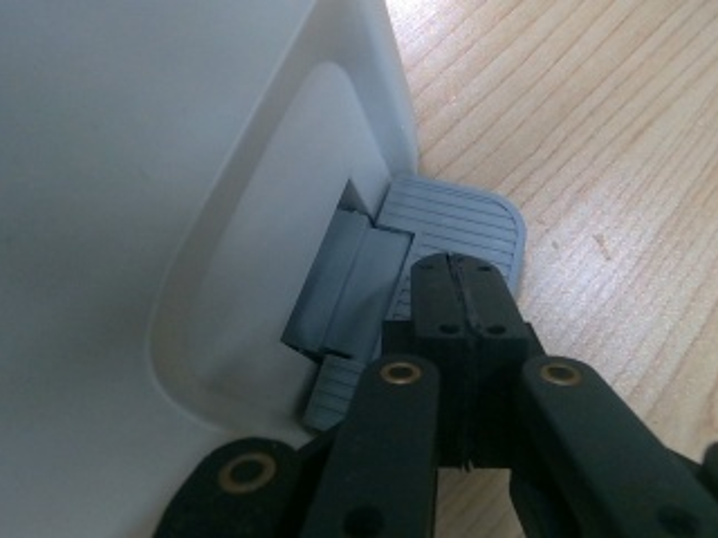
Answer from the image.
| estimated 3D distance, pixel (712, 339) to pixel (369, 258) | 8.1 cm |
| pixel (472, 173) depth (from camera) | 14.1 cm |
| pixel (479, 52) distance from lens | 15.8 cm |
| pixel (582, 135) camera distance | 13.5 cm |
